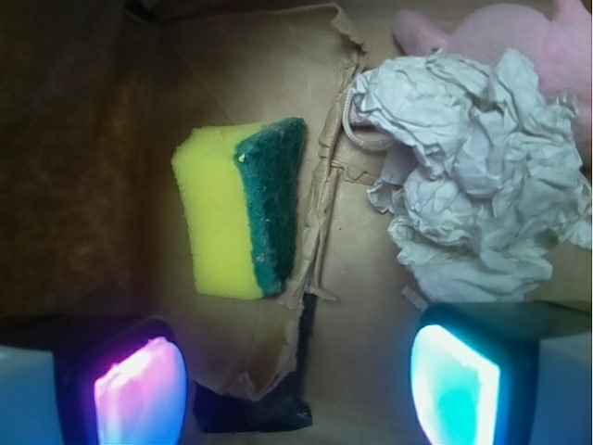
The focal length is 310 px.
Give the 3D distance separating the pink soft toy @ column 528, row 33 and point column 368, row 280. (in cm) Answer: 8.6 cm.
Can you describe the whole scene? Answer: A yellow and green sponge lies on a torn brown surface, with a crumpled wad of white paper to its right. Part of something pink shows behind the paper at the upper right. Two gripper fingers, one glowing pink-purple and the other cyan, come in at the bottom corners.
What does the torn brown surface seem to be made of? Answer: Cardboard or brown paper
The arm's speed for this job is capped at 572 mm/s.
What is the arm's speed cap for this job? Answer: 572 mm/s
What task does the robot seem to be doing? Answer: Reaching to pick up an object
